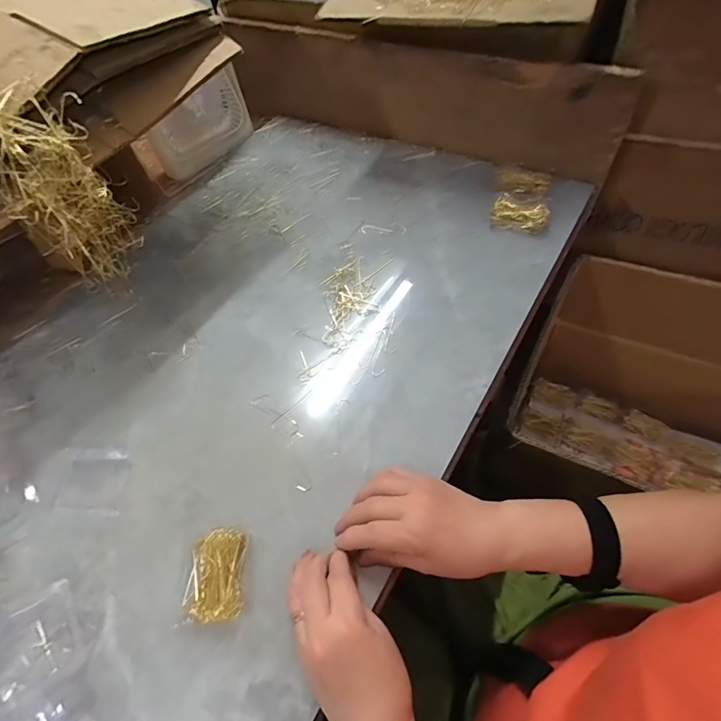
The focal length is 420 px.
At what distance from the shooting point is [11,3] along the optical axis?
1.420 feet

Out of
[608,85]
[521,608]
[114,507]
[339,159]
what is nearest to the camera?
[114,507]

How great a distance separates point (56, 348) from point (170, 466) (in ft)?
0.896

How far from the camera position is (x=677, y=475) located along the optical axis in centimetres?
74.7

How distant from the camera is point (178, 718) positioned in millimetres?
323

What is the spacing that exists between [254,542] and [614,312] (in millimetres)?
663

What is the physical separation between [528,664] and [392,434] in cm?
23.4

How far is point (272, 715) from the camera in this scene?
12.31 inches

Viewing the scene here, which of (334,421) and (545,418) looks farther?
(545,418)

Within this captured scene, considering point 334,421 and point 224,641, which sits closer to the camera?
point 224,641

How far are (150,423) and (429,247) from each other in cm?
42.3

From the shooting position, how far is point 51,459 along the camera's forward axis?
451 mm

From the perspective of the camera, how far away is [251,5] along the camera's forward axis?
28.80 inches

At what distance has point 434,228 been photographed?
61.8 centimetres

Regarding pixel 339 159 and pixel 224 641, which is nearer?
pixel 224 641

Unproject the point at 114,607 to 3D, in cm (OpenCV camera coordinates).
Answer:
(-22.0, 22.0, 37.1)

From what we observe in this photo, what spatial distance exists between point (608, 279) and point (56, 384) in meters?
0.791

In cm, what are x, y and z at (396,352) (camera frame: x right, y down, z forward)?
(4.2, -1.0, 48.2)

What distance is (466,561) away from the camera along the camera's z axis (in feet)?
1.089

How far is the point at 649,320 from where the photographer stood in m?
0.673

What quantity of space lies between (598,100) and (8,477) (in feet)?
2.945

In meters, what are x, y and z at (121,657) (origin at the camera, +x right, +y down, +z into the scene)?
(-0.201, 0.249, 0.350)

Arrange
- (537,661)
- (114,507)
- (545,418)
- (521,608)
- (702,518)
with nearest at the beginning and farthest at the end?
(702,518) → (537,661) → (114,507) → (521,608) → (545,418)
